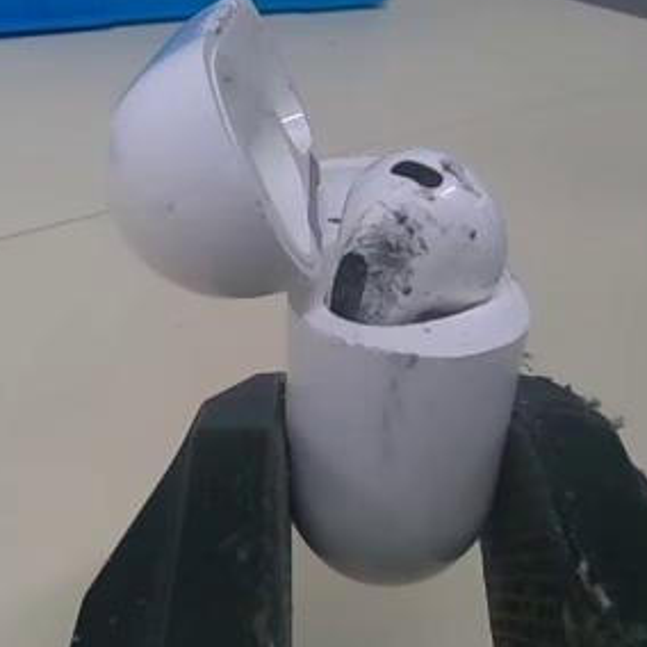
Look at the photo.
Side to side, the width of the earbud seen at 418,254 is about 13 mm.
